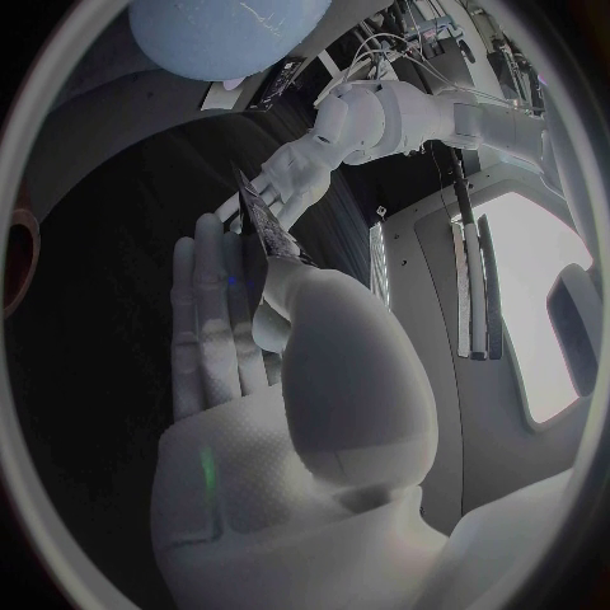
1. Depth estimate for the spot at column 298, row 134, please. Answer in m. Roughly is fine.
1.3 metres
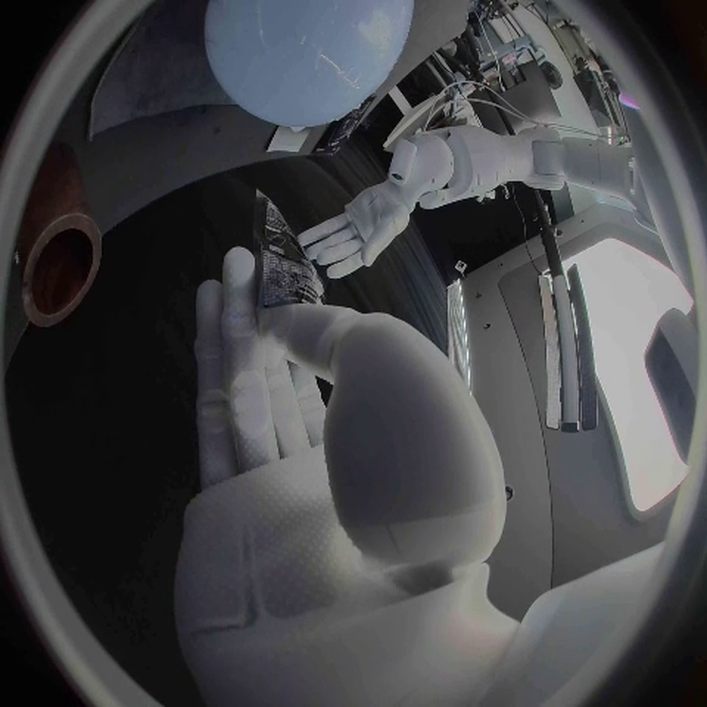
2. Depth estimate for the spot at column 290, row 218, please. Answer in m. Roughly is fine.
0.8 metres
